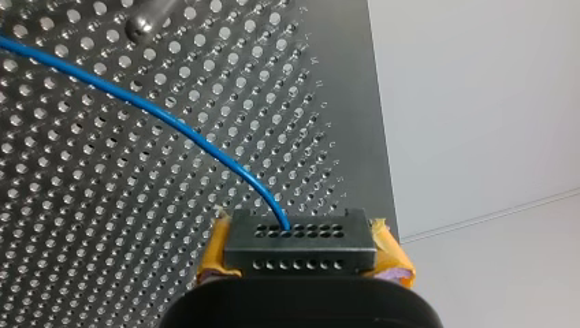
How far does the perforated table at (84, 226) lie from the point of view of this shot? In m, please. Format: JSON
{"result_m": 0.390}
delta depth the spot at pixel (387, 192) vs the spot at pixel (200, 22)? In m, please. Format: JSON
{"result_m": 0.105}
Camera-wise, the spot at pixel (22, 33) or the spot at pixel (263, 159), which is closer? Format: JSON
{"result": "spot at pixel (22, 33)"}
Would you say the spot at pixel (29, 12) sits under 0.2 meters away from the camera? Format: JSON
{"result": false}
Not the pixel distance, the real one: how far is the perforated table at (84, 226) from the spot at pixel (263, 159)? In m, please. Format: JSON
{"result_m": 0.181}
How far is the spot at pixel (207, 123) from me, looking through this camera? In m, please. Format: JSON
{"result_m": 0.353}
